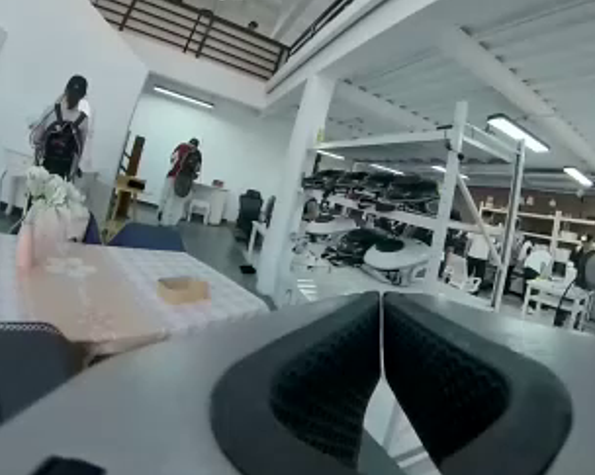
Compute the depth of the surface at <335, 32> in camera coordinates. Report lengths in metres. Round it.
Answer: Somewhere near 2.27 metres.
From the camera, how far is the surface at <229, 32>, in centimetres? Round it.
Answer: It's 450 centimetres away.
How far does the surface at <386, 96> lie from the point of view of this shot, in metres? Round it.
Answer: Maybe 3.48 metres.
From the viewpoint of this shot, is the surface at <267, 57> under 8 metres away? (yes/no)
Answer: yes
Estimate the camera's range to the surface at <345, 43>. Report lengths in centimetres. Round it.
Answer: Estimated at 216 centimetres.
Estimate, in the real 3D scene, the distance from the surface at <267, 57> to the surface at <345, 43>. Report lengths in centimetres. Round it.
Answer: About 327 centimetres apart.
